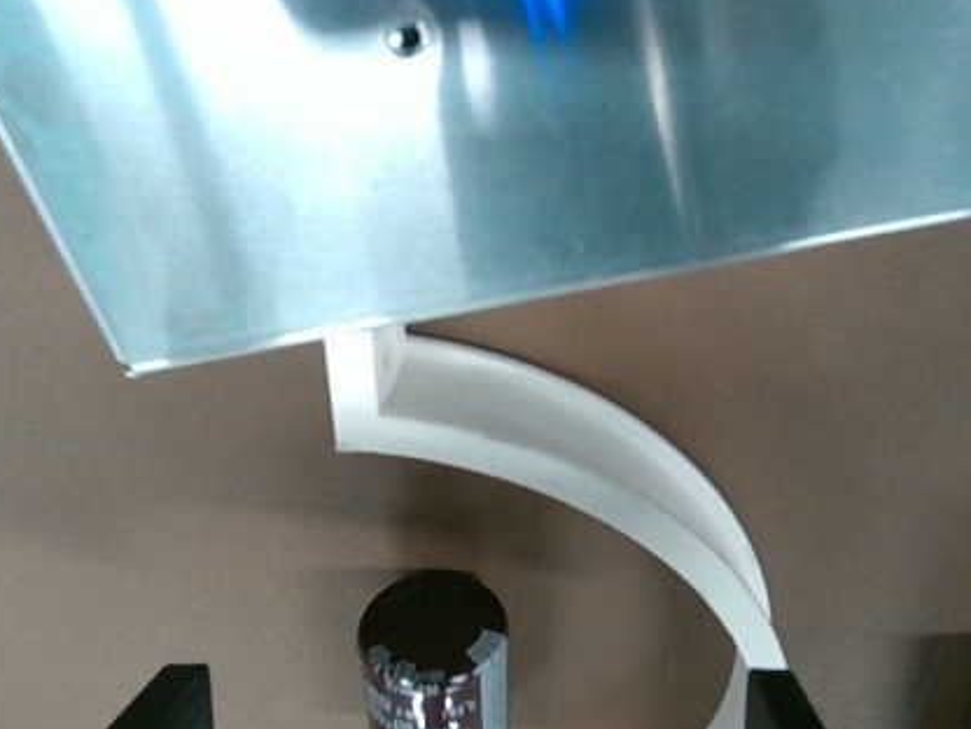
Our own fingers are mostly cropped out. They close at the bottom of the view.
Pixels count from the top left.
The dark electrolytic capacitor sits 0.5 in from the gripper's fingertips.
